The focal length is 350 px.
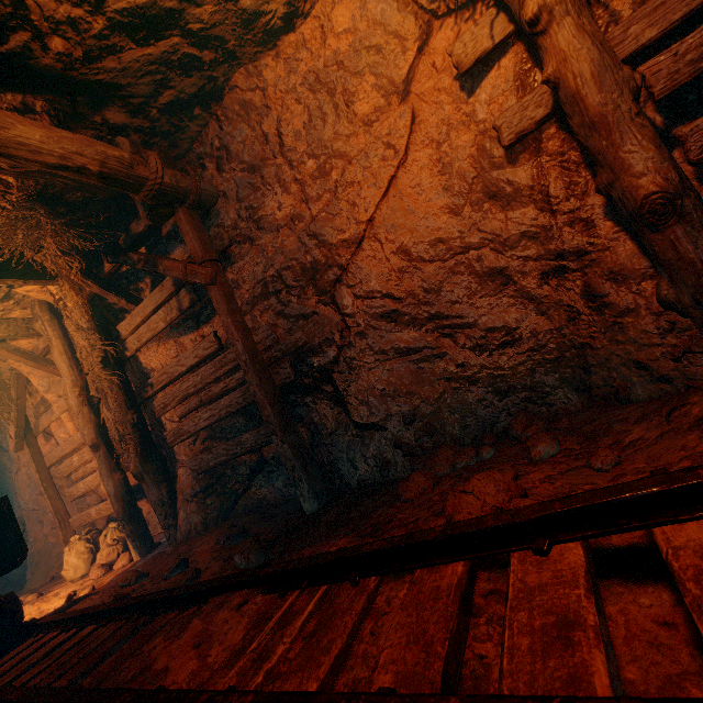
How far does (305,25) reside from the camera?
346 centimetres

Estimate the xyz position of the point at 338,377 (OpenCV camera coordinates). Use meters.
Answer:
(-0.14, 0.29, 4.00)

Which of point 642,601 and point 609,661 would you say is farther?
point 642,601

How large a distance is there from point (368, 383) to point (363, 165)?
225 centimetres

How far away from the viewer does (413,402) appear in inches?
141

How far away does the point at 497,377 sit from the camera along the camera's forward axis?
133 inches

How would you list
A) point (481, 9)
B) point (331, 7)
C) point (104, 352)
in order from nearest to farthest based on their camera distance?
1. point (481, 9)
2. point (331, 7)
3. point (104, 352)

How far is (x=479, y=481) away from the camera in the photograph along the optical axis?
1744mm

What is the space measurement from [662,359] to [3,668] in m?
5.65

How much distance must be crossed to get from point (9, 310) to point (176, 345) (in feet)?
10.4

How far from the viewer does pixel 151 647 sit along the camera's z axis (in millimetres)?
1916

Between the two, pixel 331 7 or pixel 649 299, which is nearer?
pixel 649 299

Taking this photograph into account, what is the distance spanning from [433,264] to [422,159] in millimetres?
972

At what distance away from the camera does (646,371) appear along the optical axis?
2.45m

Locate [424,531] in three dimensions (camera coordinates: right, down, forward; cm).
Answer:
(32, 78, 152)

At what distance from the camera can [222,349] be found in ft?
14.7

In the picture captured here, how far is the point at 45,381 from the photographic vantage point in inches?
253

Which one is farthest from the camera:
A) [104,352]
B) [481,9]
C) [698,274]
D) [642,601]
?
[104,352]

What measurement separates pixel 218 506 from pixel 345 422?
8.02 feet

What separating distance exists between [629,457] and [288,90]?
438 cm

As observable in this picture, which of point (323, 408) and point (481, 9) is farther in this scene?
point (323, 408)

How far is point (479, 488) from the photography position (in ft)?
5.60

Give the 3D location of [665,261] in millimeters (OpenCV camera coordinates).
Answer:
(1927, -550, 2160)
